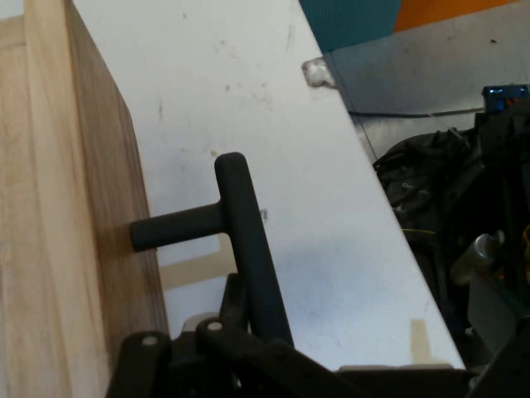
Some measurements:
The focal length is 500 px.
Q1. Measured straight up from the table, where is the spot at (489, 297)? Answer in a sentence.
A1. Relative to the table, the height of the spot at (489, 297) is 11 centimeters.

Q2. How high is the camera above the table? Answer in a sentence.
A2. The lens's height over the table is 27 centimeters.

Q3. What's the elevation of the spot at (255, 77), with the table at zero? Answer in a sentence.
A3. Measured up from the table, the spot at (255, 77) is at 0 centimeters.

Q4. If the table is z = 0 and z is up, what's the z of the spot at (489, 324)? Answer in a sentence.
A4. Measured up from the table, the spot at (489, 324) is at 11 centimeters.

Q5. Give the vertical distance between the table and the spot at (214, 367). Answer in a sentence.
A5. Relative to the table, the height of the spot at (214, 367) is 13 centimeters.

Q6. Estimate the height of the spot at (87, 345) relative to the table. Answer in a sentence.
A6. The spot at (87, 345) is 13 centimeters above the table.

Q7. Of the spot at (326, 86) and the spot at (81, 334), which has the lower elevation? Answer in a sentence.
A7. Of the spot at (326, 86) and the spot at (81, 334), the spot at (326, 86) is lower.

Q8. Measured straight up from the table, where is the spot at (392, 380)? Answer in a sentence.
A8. Measured up from the table, the spot at (392, 380) is at 15 centimeters.

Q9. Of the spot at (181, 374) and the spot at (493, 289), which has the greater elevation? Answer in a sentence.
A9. The one that's higher is the spot at (181, 374).

